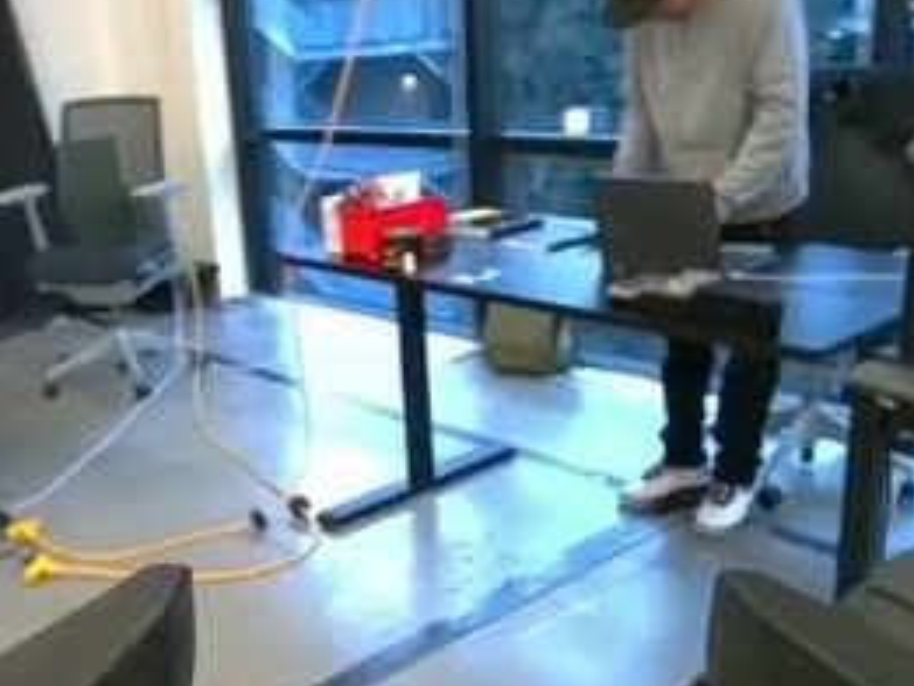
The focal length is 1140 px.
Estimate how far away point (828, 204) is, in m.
3.272
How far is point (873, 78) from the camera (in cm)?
325.0
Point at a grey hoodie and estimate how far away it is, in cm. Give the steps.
Location: (719, 61)
Edges: (628, 78), (807, 78)
Size in the image = 807 - 628 = 179 px
Physical size ≈ 40.5 cm
Depth = focal length * physical size / size in the image = 1140 * 40.5 / 179 = 257.9 cm
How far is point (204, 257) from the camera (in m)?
5.544
